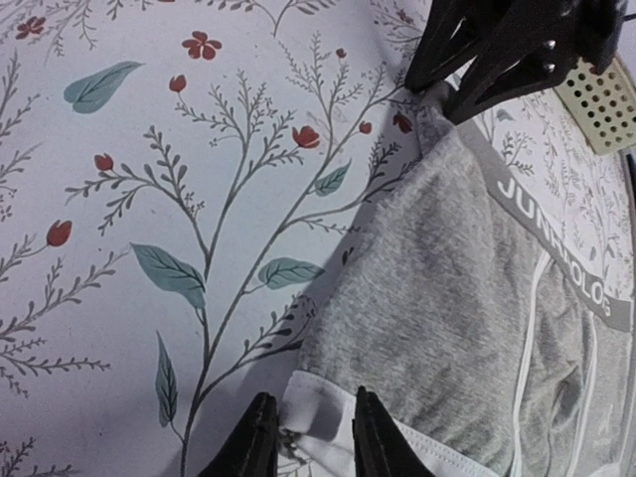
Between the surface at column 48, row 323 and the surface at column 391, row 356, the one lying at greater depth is the surface at column 391, row 356.
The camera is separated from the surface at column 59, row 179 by 3.5 in.
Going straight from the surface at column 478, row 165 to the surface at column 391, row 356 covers 4.4 in.
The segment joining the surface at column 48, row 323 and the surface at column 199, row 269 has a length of 2.1 in.
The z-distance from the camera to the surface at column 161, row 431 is 3.3 in.
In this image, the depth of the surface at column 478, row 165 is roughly 6.4 in.
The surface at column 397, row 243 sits 5.1 in from the camera.
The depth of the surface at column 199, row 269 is 4.0 in.
